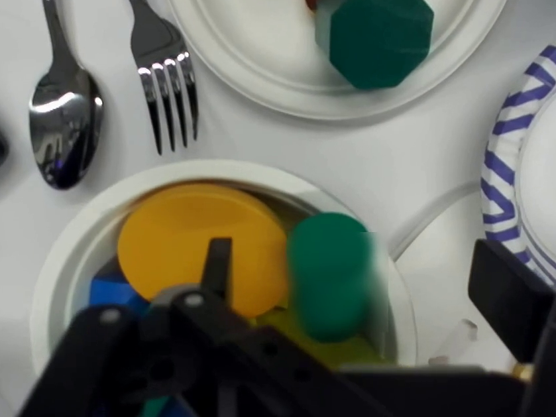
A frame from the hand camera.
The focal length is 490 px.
Work out how far the white bowl at x=230, y=168 is from the camera's viewpoint.
17.8 cm
Distance, the pale round plate at x=243, y=63 to the spot at x=336, y=125?
5.1 cm
In this picture, how far from the camera is the spoon?
21.2 cm
Check: the fork nearer than 10 cm to camera? Return a boolean.
False
